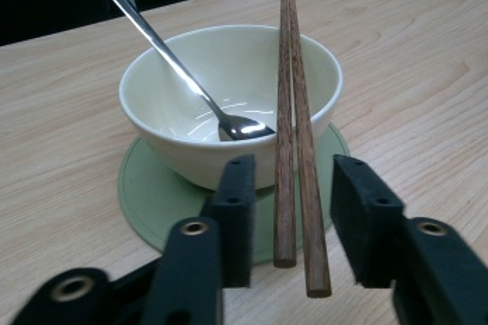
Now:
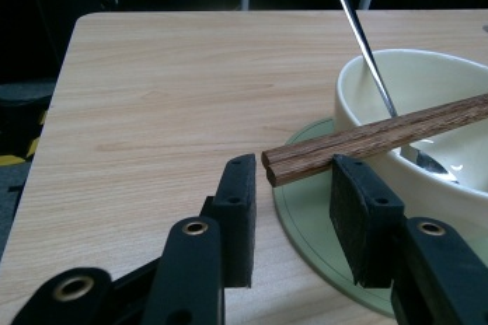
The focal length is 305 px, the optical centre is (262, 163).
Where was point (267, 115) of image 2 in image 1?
[115, 124]
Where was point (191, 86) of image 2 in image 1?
[35, 116]
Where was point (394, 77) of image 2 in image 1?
[201, 58]
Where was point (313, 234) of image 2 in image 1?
[156, 221]
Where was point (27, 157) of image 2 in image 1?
out of view
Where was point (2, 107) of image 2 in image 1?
out of view
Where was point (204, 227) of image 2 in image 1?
on the gripper
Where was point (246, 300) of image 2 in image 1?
hidden
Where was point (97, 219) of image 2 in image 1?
out of view
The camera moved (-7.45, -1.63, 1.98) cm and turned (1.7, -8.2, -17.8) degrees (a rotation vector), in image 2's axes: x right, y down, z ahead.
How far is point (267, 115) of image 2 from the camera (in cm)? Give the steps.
Match in image 1: (115, 124)
Lens distortion: small
Without the rotation = (115, 124) rotated by (-1.7, 8.2, 17.8) degrees = (182, 101)
Shift in x = 182 - 267 = -85 px
Pixels from centre = 182 - 262 = -80 px
Depth = (focal length · move right - pixels from centre · move ahead) / shift = (305 · (-7.45) - (-80) · 1.98) / (-85) = (-2272.25 - (-158.4)) / (-85) = -2113.85 / (-85) = 24.9 cm
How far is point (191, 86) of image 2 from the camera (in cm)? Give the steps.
Match in image 1: (35, 116)
Lens distortion: small
Without the rotation = (35, 116) rotated by (-1.7, 8.2, 17.8) degrees = (118, 74)
Shift in x = 118 - 191 = -73 px
Pixels from centre = 118 - 262 = -144 px
Depth = (focal length · move right - pixels from centre · move ahead) / shift = (305 · (-7.45) - (-144) · 1.98) / (-73) = (-2272.25 - (-285.12)) / (-73) = -1987.13 / (-73) = 27.2 cm
